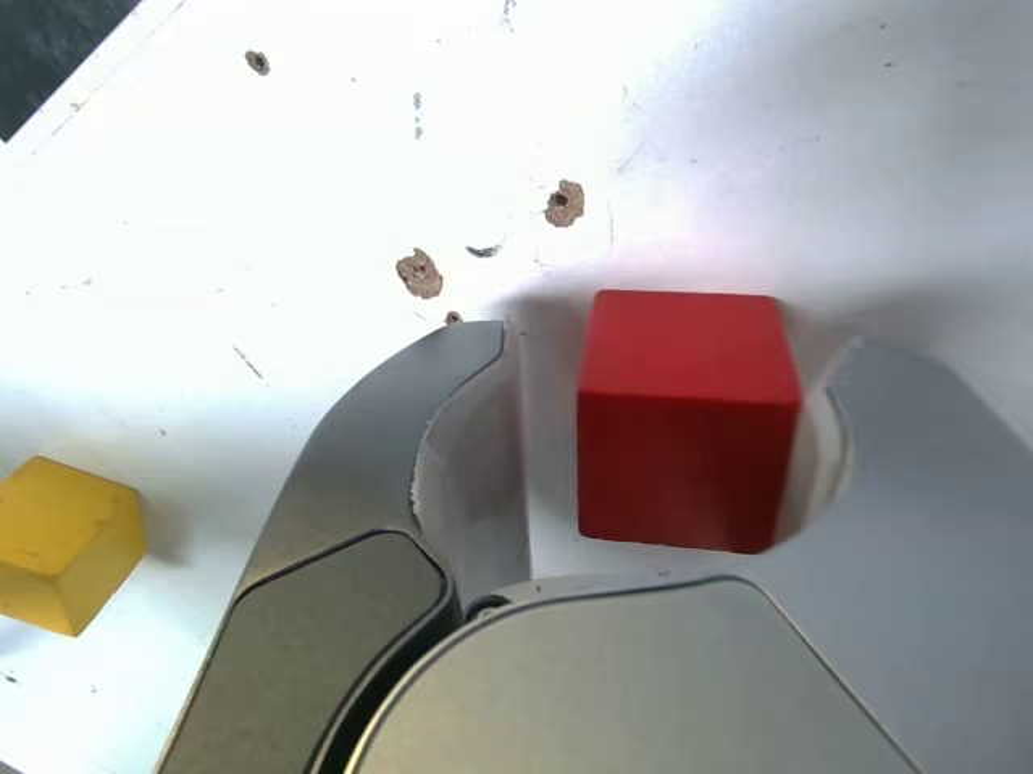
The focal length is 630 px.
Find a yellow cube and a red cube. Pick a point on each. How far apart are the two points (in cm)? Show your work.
Yellow cube: pixel (65, 542), depth: about 20.7 cm
Red cube: pixel (686, 411), depth: about 10.6 cm
Gap across the image: about 18.4 cm
Depth gap = 20.7 - 10.6 = 10.1 cm
Distance = sqrt(gap across the image^2 + depth gap^2) = sqrt(18.4^2 + 10.1^2) = 21.0 cm
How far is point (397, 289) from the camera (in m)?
0.15
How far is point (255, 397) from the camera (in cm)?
18.8
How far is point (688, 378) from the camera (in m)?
0.11
